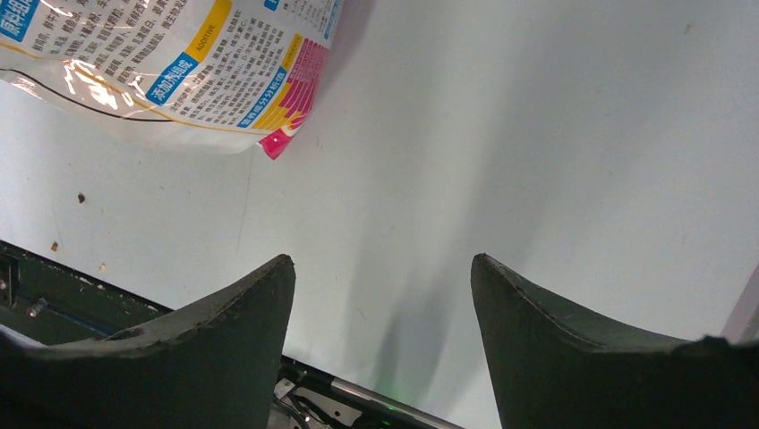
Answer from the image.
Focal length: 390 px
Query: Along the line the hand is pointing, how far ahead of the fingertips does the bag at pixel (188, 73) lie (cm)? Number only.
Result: 10.0
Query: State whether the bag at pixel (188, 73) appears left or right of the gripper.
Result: left
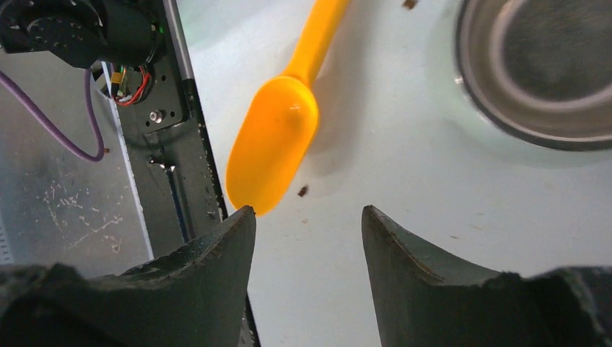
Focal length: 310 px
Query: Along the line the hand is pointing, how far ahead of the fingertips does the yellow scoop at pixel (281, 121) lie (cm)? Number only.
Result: 12.7
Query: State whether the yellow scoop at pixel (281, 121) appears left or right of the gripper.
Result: left
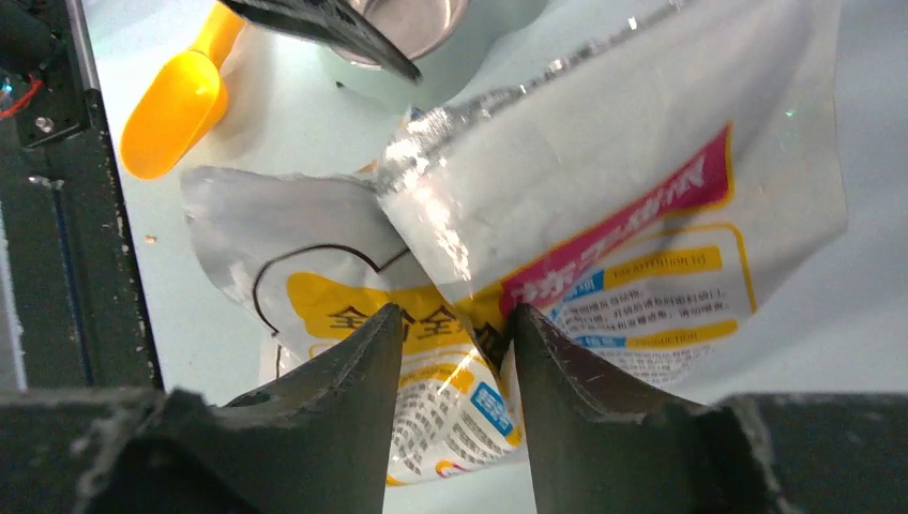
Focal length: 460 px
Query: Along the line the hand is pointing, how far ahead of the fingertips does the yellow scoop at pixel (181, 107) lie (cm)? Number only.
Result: 27.9
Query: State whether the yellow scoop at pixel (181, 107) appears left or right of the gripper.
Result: left
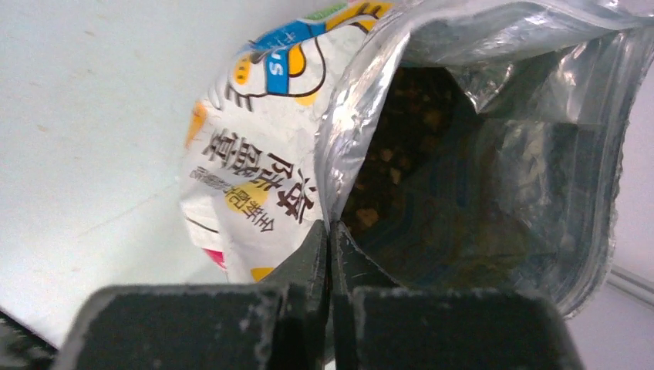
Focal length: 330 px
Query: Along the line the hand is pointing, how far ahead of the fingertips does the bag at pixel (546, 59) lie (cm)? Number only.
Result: 8.6
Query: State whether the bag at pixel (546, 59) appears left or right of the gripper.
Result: right
